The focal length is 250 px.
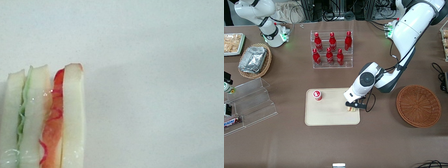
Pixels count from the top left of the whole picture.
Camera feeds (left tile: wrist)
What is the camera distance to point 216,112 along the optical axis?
10.03 inches

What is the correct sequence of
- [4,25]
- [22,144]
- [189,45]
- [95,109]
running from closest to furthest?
[22,144] → [4,25] → [95,109] → [189,45]

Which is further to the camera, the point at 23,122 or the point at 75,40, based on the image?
the point at 75,40

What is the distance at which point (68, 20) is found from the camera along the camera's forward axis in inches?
8.42

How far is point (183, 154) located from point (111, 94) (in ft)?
0.306

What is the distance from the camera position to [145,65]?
9.19 inches

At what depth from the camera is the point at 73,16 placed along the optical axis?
0.215 meters

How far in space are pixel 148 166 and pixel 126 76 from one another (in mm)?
88

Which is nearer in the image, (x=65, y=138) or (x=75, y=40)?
(x=65, y=138)

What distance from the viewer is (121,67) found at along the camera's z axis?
228 mm

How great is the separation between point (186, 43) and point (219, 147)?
0.351 feet

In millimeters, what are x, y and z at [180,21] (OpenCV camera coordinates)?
(59, -54, 241)

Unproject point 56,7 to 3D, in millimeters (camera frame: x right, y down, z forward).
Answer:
(-46, -62, 211)

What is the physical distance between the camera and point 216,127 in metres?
0.256

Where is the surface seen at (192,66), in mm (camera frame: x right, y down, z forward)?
(72, -15, 246)

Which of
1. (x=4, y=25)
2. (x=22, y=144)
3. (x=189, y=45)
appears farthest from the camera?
(x=189, y=45)

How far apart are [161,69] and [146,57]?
18mm

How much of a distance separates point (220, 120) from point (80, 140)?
183 mm

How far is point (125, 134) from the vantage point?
231 millimetres

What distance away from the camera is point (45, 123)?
119 millimetres

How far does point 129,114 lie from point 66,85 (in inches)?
4.42

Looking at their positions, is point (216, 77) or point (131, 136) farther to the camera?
point (216, 77)

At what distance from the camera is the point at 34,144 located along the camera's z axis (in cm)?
11.4
